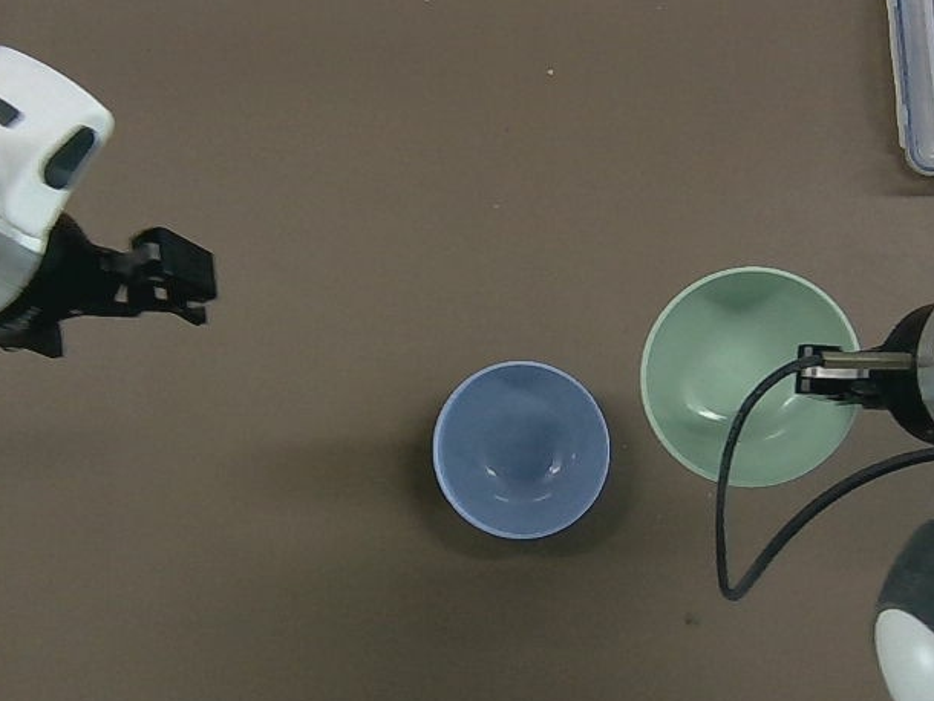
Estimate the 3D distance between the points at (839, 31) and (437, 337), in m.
0.429
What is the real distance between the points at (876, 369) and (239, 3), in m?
0.625
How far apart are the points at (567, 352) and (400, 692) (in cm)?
30.1
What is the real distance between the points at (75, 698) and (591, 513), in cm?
43.0
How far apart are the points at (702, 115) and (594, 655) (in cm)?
45.3
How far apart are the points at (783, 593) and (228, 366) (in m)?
0.484
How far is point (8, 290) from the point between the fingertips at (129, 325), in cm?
18.1
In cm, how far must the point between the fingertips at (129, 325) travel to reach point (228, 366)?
21.8
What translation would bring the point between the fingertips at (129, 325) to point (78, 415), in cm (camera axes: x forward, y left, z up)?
20.7, 11.3, -6.7
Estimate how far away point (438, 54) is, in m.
0.888
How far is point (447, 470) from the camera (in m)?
0.811
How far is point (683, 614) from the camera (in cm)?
83.7
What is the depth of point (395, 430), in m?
0.850
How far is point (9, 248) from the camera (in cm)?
45.1
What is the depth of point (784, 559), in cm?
83.2
